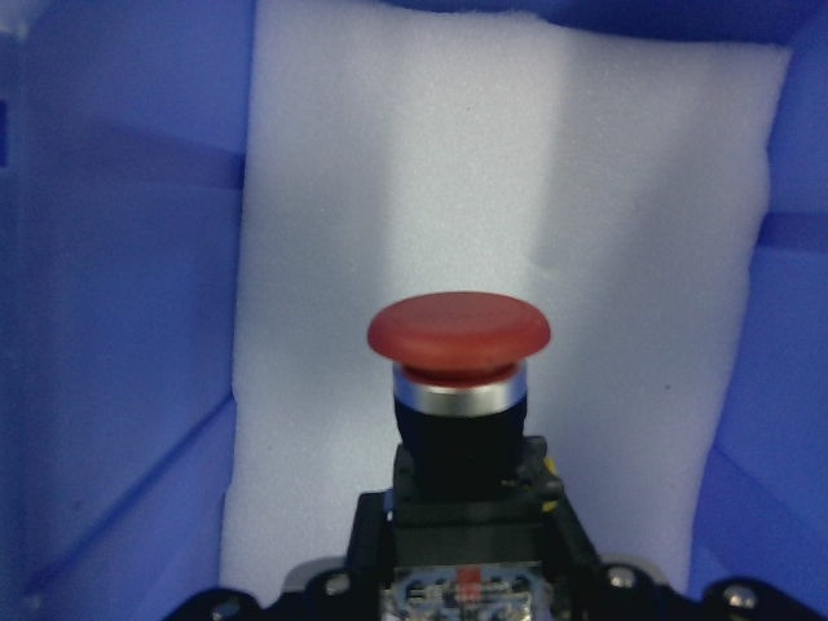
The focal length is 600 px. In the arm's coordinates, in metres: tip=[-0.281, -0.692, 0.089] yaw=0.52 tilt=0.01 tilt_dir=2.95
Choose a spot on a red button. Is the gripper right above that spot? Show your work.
Red button: pixel (456, 335)
Spot straight below the gripper: (460, 527)
Offset right in the image ≈ -0.002 m
Offset up in the image ≈ 0.054 m
Image right, in the arm's axes = (cos(yaw), sin(yaw)) = (cos(0.52), sin(0.52)) = (0.868, 0.497)
Image up, in the arm's axes = (-sin(yaw), cos(yaw)) = (-0.497, 0.868)
Move = offset right × image right + offset up × image up = -0.002 × (0.868, 0.497) + 0.054 × (-0.497, 0.868) = (-0.029, 0.046) m
New position = tip + move = (-0.281, -0.692) + (-0.029, 0.046) = (-0.310, -0.646) m
Distance to move = √((-0.029)² + 0.046²) = 0.054 m
Lined up (within 0.02 m)? 0.054 ≥ 0.02, so no
